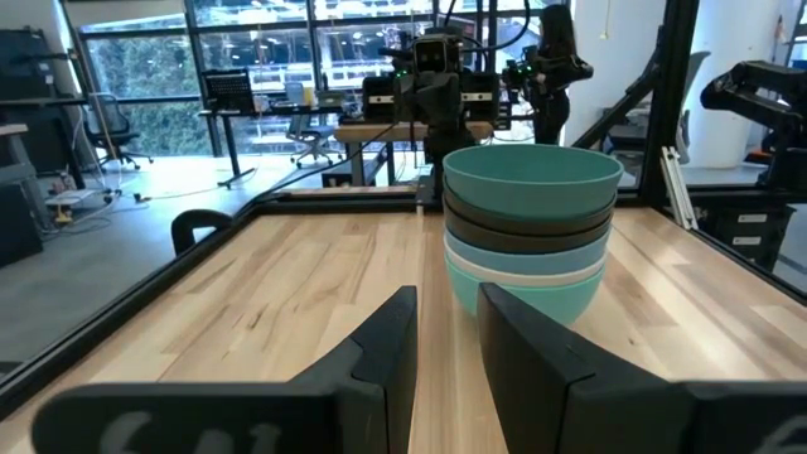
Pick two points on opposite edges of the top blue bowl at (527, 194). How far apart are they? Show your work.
Real size: about 13.0 cm
Opposite edges: (448, 182), (618, 182)
Apparent size = 618 - 448 = 170 px
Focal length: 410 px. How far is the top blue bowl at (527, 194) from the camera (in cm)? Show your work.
Distance = focal length * real size / apparent size = 410 * 13.0 / 170 = 31.4 cm
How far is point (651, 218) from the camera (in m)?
0.678
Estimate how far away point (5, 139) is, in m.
2.954
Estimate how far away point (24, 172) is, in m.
3.038
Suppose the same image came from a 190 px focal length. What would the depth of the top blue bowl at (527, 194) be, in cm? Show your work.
Distance = focal length * real size / apparent size = 190 * 13.0 / 170 = 14.5 cm
